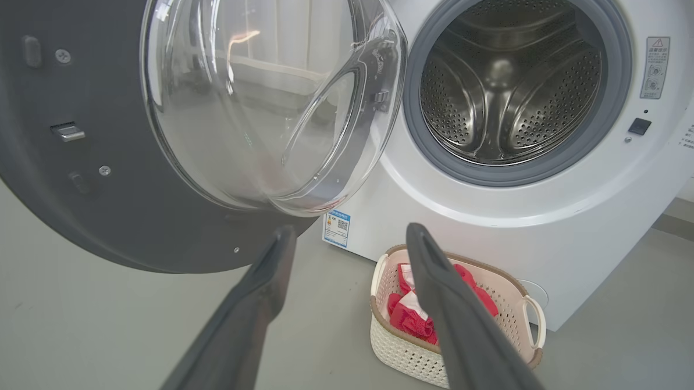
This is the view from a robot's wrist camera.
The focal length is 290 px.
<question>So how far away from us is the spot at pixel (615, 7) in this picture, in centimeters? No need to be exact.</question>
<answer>38 centimeters</answer>
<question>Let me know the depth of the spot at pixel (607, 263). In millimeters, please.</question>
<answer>507 millimeters</answer>
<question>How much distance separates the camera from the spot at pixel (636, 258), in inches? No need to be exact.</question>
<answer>38 inches</answer>
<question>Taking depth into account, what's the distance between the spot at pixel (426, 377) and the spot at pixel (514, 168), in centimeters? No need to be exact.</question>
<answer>45 centimeters</answer>
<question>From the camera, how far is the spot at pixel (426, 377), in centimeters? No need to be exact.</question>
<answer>54 centimeters</answer>
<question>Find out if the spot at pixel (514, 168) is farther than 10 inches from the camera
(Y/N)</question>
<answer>Y</answer>
